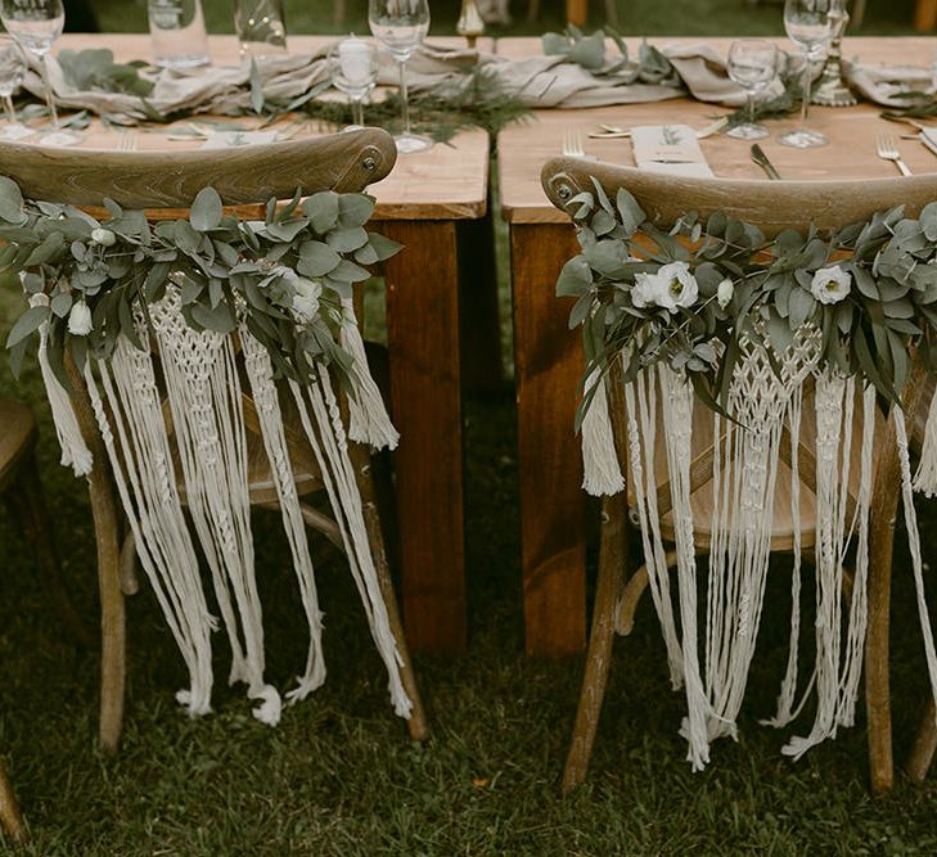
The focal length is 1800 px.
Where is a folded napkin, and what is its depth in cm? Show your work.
Position in the image: (669, 150)
Endpoints: (631, 136), (711, 170)
Apparent span = sqrt((711 - 631)**2 + (170 - 136)**2) = 87 px
Real span ~ 13.7 cm
Distance = focal length * real span / apparent span = 1800 * 13.7 / 87 = 283.4 cm
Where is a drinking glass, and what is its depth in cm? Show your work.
Position in the image: (751, 80)
Endpoints: (748, 139), (753, 39)
Apparent span = sqrt((753 - 748)**2 + (139 - 39)**2) = 100 px
Real span ~ 16.4 cm
Distance = focal length * real span / apparent span = 1800 * 16.4 / 100 = 295.2 cm
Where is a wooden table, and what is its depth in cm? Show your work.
Position in the image: (418, 343)
Endpoints: (330, 40), (464, 646)
Apparent span = sqrt((464 - 330)**2 + (646 - 40)**2) = 621 px
Real span ~ 97.8 cm
Distance = focal length * real span / apparent span = 1800 * 97.8 / 621 = 283.5 cm
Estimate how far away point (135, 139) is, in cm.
295.3
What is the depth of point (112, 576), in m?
2.77
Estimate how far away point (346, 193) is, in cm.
240.3
